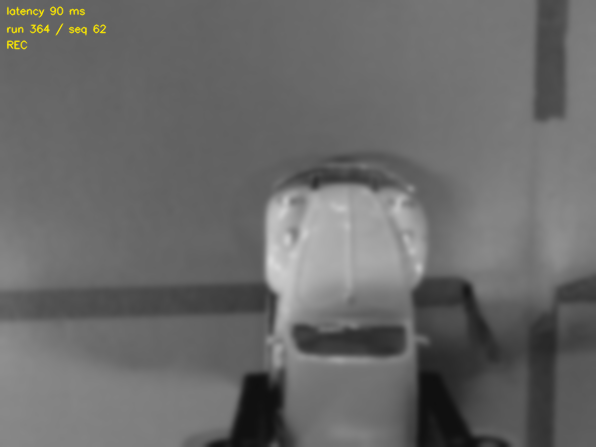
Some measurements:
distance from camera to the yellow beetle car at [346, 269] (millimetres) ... 142
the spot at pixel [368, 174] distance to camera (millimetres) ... 170
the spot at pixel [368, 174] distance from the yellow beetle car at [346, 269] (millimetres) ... 41
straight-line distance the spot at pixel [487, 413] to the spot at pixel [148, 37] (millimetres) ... 171
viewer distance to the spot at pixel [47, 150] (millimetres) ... 168
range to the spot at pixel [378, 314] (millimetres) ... 141
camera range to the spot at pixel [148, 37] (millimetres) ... 164
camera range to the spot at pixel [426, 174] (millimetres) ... 172
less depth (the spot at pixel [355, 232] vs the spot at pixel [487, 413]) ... spot at pixel [355, 232]
